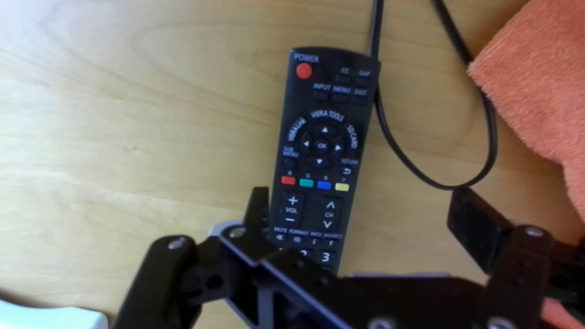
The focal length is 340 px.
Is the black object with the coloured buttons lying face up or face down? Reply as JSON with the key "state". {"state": "face up"}
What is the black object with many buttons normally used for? It is used to control a television from a distance.
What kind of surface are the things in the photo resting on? They are resting on a light brown wooden surface.
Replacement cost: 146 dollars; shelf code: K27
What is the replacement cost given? 146 dollars
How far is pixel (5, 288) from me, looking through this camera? 243 mm.
